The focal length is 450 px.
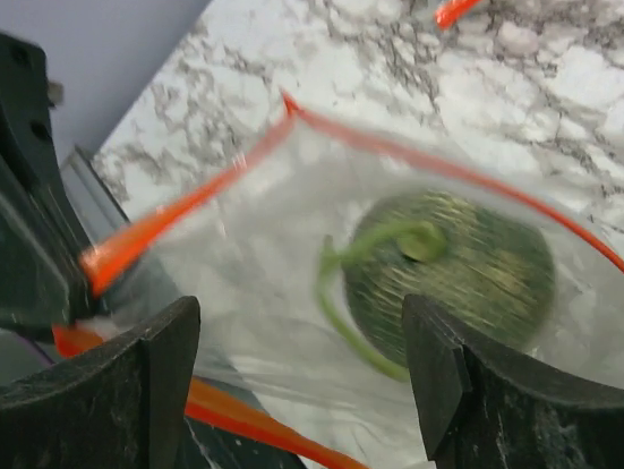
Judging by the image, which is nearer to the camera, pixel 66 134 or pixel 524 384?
pixel 524 384

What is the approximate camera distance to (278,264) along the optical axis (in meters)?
0.401

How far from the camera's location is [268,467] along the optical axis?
347 millimetres

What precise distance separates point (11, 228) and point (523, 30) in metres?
0.380

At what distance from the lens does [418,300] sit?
13.3cm

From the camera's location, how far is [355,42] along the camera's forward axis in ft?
1.440

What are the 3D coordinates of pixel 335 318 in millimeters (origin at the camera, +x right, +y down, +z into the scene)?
(19, 68, 359)

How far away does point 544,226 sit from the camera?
30.5 cm

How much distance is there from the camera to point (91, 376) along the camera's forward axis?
0.081 meters

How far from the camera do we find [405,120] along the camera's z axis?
38.4cm

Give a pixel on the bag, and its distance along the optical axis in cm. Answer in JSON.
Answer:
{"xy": [241, 303], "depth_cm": 40.1}

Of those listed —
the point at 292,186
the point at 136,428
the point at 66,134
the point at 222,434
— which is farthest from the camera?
the point at 66,134

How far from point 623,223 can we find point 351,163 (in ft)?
0.688

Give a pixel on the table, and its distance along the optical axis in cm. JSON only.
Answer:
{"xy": [591, 65], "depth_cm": 32.2}

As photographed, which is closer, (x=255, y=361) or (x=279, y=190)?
(x=255, y=361)

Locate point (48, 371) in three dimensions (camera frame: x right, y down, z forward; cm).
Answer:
(-5.1, 2.6, 8.5)

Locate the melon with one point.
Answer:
(455, 269)

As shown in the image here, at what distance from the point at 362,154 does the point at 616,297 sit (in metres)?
0.220

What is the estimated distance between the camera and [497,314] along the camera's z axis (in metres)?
0.290

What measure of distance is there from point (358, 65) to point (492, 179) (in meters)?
0.178
